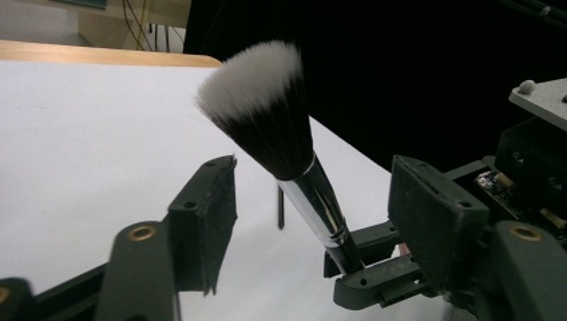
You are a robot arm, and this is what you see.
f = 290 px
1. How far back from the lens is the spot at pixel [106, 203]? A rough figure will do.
about 22 cm
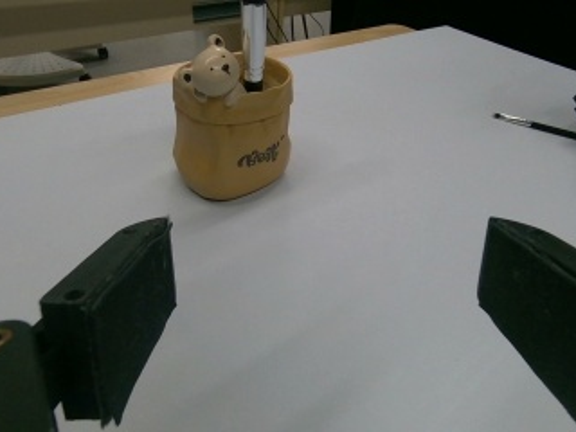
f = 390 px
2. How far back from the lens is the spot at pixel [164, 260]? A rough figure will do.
about 9 cm
